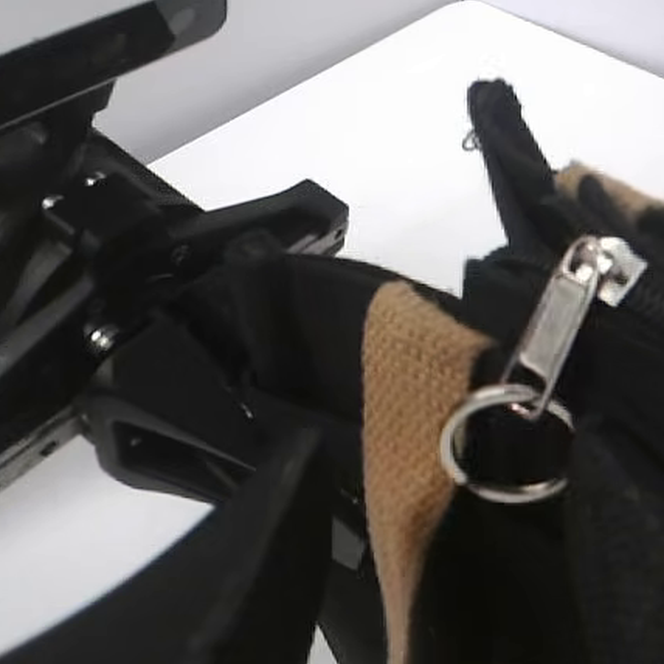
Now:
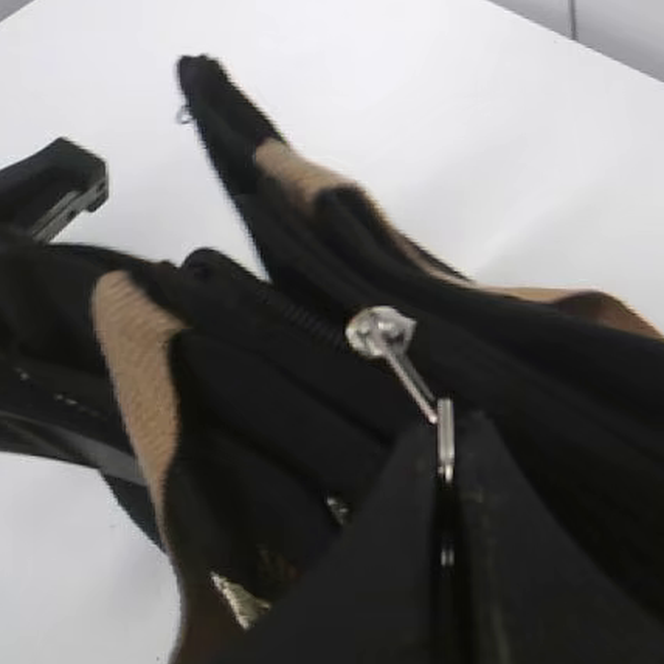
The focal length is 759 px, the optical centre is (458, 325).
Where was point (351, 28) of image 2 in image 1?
[593, 123]
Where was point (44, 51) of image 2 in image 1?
[292, 129]
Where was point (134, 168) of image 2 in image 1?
[356, 240]
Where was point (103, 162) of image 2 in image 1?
[346, 207]
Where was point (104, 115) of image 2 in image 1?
[337, 189]
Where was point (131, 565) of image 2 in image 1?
hidden
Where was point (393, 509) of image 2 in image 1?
on the gripper
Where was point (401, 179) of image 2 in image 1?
hidden
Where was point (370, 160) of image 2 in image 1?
hidden
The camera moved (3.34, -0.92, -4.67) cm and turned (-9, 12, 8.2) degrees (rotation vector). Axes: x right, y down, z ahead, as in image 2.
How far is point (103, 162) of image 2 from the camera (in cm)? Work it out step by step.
Match in image 1: (346, 207)
Lens distortion: small
Corrected for the turn = (346, 207) rotated by (9, -12, -8.2) degrees = (142, 101)
Disparity in y = 101 - 162 = -61 px
Pixels from centre = 101 - 325 = -224 px
Depth = (focal length × move down - pixels from centre × move ahead) / disparity = (759 × (-0.92) - (-224) × (-4.67)) / (-61) = (-698.28 - 1046.08) / (-61) = -1744.36 / (-61) = 28.6 cm
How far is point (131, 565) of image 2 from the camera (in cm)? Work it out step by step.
Match in image 1: hidden, so can't triangulate
Depth by eye ≈ 35.0 cm
